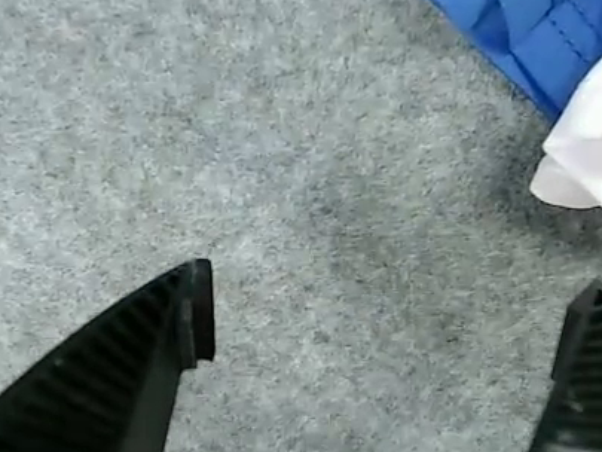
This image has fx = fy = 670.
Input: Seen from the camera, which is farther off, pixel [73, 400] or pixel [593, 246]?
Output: pixel [593, 246]
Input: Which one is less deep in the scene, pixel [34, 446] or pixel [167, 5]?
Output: pixel [34, 446]
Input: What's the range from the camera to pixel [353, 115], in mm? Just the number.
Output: 180
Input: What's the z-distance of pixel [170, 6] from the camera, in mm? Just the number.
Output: 169
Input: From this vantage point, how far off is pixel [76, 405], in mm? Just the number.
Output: 94
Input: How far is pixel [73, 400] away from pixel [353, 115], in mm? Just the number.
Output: 111
